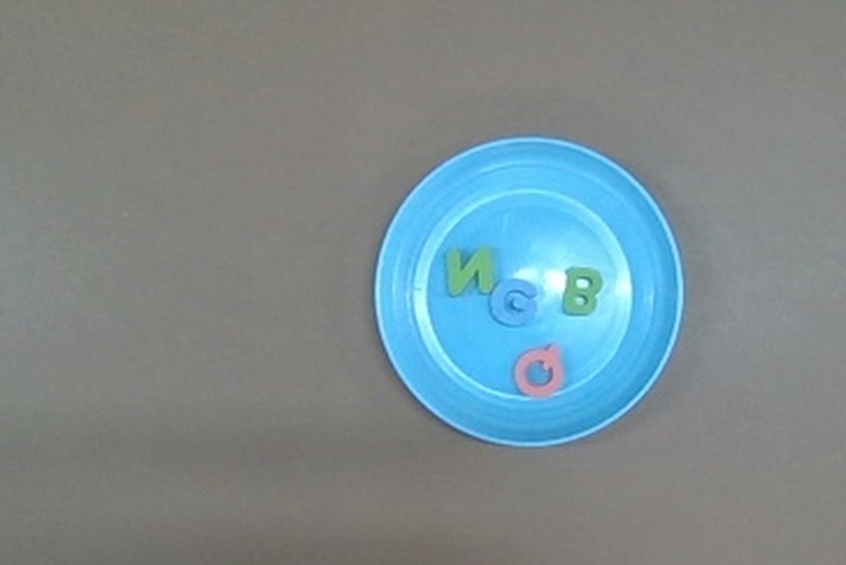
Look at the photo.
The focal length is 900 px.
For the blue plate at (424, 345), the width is 19.8 centimetres.
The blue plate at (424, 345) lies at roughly 59.4 centimetres from the camera.
